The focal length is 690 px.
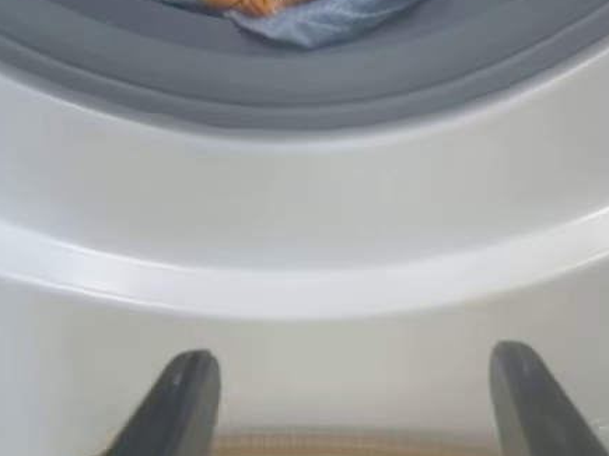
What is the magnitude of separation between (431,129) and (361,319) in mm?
89

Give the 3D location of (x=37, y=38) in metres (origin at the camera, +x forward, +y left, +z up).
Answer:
(0.229, 0.085, 0.060)

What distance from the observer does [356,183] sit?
26.2 centimetres

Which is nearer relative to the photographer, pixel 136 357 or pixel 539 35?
pixel 539 35

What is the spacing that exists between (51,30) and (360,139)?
0.351 feet

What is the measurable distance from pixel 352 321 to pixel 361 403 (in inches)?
2.56

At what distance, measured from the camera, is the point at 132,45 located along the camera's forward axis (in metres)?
0.238

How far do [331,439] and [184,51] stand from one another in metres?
0.200

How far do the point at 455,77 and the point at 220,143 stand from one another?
85mm

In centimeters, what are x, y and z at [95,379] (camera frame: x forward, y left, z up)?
(32.0, 9.4, -6.9)

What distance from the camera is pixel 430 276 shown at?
282mm

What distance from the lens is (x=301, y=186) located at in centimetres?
26.3

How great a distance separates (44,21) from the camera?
0.231 m

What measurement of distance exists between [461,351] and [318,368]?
65 millimetres

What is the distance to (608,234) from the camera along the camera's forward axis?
256 mm

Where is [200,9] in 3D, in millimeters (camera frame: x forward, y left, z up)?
(272, 40, 84)

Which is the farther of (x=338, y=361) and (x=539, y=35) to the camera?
(x=338, y=361)

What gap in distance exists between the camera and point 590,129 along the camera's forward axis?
24.0cm

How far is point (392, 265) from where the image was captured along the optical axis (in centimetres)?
28.5

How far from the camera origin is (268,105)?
239mm
